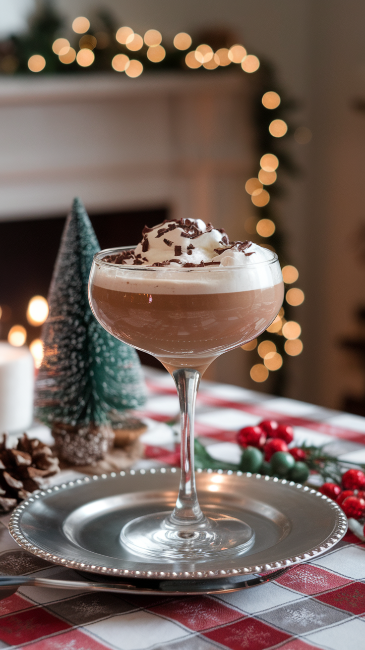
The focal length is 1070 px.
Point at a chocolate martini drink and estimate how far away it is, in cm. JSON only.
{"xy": [185, 334], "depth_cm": 55.8}
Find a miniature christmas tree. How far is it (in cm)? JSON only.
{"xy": [82, 355], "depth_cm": 68.9}
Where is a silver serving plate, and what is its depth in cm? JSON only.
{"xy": [139, 493], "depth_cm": 61.7}
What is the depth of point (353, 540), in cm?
57.9
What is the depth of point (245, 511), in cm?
59.6
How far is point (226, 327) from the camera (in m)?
0.562
